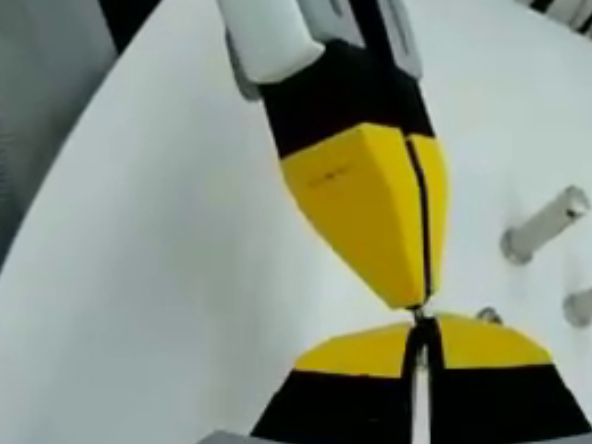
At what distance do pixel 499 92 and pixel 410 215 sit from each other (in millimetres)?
307

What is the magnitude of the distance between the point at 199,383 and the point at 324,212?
129mm

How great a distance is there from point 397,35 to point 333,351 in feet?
0.298

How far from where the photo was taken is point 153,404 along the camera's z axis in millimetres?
200

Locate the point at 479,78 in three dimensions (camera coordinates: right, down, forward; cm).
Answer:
(15.2, -11.8, 36.9)

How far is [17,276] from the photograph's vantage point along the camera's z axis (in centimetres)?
20.6

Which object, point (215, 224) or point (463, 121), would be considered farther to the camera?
point (463, 121)

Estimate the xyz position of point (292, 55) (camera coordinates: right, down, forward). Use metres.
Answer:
(-0.001, -0.038, 0.107)

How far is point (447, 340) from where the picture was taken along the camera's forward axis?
0.338ft

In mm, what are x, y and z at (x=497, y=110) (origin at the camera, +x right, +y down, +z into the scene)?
(162, -87, 357)

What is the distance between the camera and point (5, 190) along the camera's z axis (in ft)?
0.775

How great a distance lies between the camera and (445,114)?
33.6cm

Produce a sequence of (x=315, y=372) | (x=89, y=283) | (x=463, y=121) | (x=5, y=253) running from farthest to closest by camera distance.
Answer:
(x=463, y=121) → (x=5, y=253) → (x=89, y=283) → (x=315, y=372)

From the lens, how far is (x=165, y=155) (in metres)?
0.260

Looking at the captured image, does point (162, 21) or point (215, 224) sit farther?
point (162, 21)

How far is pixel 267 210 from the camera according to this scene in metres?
0.262

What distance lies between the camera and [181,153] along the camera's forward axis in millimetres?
264

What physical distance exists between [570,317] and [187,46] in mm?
306

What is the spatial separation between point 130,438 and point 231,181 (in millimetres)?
146

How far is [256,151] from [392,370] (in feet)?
0.667

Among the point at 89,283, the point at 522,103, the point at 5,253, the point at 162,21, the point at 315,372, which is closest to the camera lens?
the point at 315,372

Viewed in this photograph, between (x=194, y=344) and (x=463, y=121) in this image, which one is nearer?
(x=194, y=344)

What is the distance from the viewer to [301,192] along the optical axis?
0.400 feet
